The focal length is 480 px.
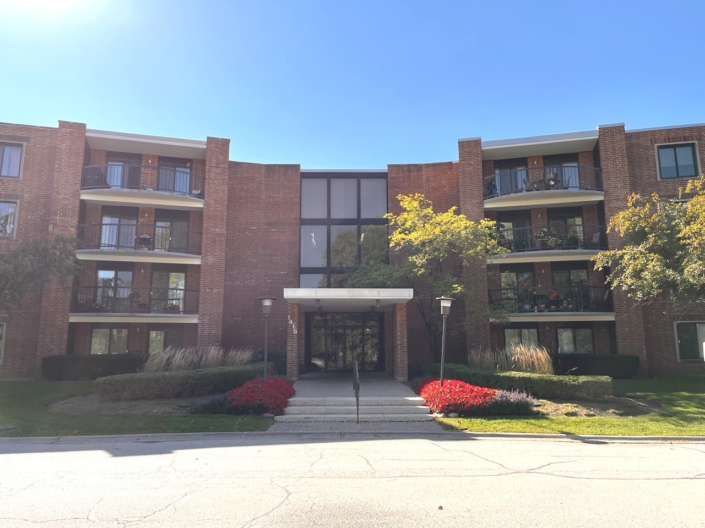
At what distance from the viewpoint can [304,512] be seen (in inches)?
209

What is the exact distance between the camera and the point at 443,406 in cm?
1267

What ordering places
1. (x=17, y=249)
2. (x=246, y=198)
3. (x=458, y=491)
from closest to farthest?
(x=458, y=491) → (x=17, y=249) → (x=246, y=198)

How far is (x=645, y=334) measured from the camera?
2028 cm

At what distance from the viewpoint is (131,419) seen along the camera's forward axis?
39.1 ft

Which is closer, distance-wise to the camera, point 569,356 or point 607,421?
point 607,421

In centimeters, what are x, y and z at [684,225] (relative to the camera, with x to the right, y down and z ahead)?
(985, -114, 1434)

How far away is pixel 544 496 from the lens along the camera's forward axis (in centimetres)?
597

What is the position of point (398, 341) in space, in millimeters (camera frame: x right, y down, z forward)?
(1712, 2901, 17984)

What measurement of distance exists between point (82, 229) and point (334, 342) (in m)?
12.2

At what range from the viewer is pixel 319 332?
23.2 metres

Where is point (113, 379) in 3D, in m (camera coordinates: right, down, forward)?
(-6.76, 3.27, 13.69)

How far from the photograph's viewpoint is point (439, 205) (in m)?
23.3

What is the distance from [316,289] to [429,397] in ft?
17.7

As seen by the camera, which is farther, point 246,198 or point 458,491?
point 246,198

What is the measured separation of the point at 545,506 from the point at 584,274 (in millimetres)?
18359

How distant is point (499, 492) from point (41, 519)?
5217 mm

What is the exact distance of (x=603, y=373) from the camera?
61.1 feet

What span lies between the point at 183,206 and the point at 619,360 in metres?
19.2

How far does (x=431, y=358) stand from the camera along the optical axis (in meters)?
22.1

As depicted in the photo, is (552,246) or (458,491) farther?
(552,246)

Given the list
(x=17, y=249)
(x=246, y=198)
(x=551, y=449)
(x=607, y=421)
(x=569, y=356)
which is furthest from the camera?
(x=246, y=198)

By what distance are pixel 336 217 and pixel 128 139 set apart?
985 cm
